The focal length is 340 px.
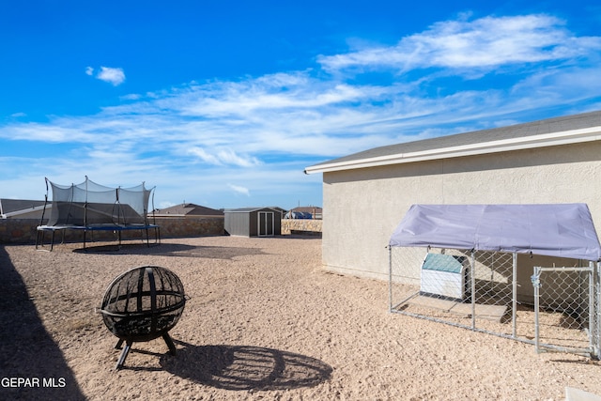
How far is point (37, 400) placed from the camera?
3.16 meters

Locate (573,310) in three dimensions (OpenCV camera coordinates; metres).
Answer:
(4.78, 1.92, 5.92)

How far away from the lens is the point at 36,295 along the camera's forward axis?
22.0 feet

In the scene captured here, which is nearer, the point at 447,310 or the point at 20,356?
the point at 20,356

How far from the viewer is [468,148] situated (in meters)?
6.95

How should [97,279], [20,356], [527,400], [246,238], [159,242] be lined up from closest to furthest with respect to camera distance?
[527,400], [20,356], [97,279], [159,242], [246,238]

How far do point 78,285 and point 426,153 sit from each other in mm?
8434

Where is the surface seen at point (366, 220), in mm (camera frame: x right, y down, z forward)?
(1725, 514, 8805)

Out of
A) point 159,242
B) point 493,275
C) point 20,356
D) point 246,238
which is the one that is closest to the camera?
point 20,356

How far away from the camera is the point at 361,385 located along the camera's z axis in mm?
3537

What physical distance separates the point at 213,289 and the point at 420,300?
14.4 feet

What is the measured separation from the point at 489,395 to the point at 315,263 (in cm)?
808

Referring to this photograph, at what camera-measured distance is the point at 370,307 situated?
6.28 metres

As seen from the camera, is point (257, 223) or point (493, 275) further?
point (257, 223)

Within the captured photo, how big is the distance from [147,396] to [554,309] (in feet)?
21.5

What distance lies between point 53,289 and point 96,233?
12.9 m

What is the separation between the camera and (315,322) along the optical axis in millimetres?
5414

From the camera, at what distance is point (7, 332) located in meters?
4.68

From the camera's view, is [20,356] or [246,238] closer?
[20,356]

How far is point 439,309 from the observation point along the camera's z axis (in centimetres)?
615

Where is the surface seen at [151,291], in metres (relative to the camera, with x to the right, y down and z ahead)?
(-1.67, 1.02, 3.79)

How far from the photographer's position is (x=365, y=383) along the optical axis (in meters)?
3.58

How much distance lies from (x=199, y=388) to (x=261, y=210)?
19.9 metres
